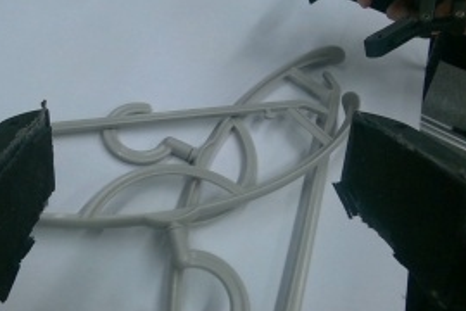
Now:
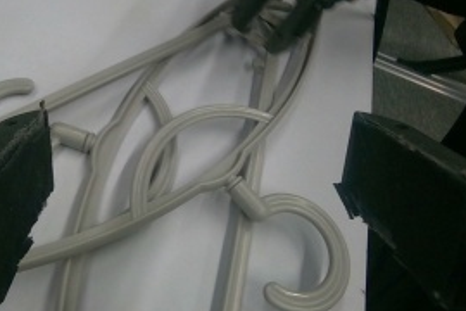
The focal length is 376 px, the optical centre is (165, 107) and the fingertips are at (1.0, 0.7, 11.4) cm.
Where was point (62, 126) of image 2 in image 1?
[174, 141]
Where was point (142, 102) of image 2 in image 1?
[231, 129]
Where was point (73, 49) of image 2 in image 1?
[179, 84]
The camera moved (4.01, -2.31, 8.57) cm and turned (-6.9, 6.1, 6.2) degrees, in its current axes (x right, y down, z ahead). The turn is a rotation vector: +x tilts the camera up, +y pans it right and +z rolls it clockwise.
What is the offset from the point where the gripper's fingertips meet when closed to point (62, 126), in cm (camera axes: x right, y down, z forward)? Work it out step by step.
Same point in image 1: (174, 141)
Lens distortion: small
Without the rotation = (174, 141) rotated by (6.9, -6.1, -6.2) degrees = (135, 97)
Parallax in x = 135 - 62 = 73 px
Pixels from centre = 135 - 165 = -30 px
Depth = (focal length · move right - pixels from centre · move ahead) / parallax = (376 · 4.01 - (-30) · 8.57) / 73 = (1507.76 - (-257.1)) / 73 = 1764.86 / 73 = 24.2 cm
Right of the camera = (x - centre x) · depth / focal length = (62 - 165) · 24.2 / 376 = -6.6 cm
Down from the camera = (y - centre y) · depth / focal length = (126 - 107) · 24.2 / 376 = 1.2 cm
From the fingertips = (right, down, depth) - fingertips = (-6.6, 1.2, 24.2) - (1.0, 0.7, 11.4) = (-7.6, 0.5, 12.8) cm
Would closing now pinch that exact spot? no
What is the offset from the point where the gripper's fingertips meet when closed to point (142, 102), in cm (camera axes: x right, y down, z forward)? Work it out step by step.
Same point in image 1: (231, 129)
Lens distortion: small
Without the rotation = (231, 129) rotated by (6.9, -6.1, -6.2) degrees = (190, 79)
Parallax in x = 190 - 142 = 48 px
Pixels from centre = 190 - 165 = 25 px
Depth = (focal length · move right - pixels from centre · move ahead) / parallax = (376 · 4.01 - 25 · 8.57) / 48 = (1507.76 - 214.25) / 48 = 1293.51 / 48 = 26.9 cm
Right of the camera = (x - centre x) · depth / focal length = (142 - 165) · 26.9 / 376 = -1.6 cm
Down from the camera = (y - centre y) · depth / focal length = (102 - 107) · 26.9 / 376 = -0.4 cm
From the fingertips = (right, down, depth) - fingertips = (-1.6, -0.4, 26.9) - (1.0, 0.7, 11.4) = (-2.6, -1.1, 15.5) cm
Would closing now pinch that exact spot? no
